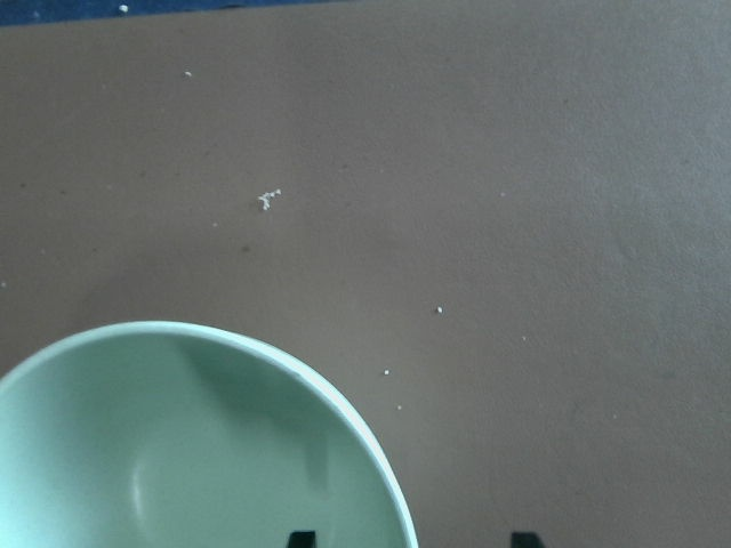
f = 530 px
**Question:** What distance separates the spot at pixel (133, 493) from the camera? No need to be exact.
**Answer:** ~18 cm.

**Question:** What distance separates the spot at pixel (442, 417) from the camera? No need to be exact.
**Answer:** ~19 cm.

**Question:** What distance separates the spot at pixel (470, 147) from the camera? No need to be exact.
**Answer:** ~18 cm.

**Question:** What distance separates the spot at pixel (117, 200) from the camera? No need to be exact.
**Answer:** ~20 cm.

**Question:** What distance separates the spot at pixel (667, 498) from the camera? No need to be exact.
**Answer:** ~18 cm.

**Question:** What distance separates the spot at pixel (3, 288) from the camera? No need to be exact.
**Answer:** ~20 cm.

